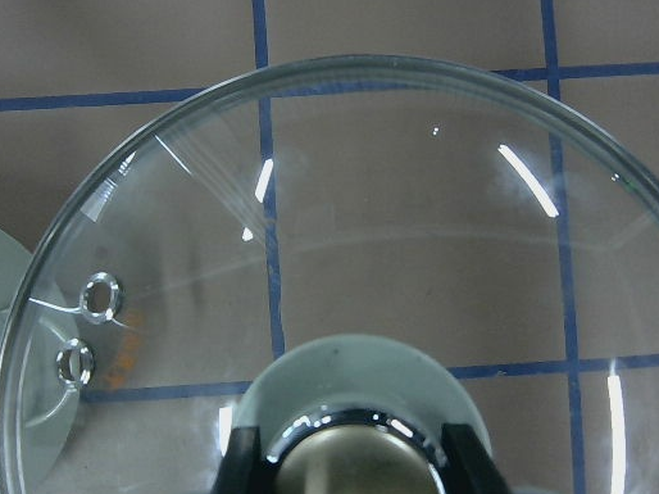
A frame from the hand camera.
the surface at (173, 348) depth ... 43 cm
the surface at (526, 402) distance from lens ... 48 cm
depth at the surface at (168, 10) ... 47 cm
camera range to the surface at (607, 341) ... 48 cm
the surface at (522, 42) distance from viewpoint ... 48 cm
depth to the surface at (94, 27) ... 47 cm
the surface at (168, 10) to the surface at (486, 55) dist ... 26 cm
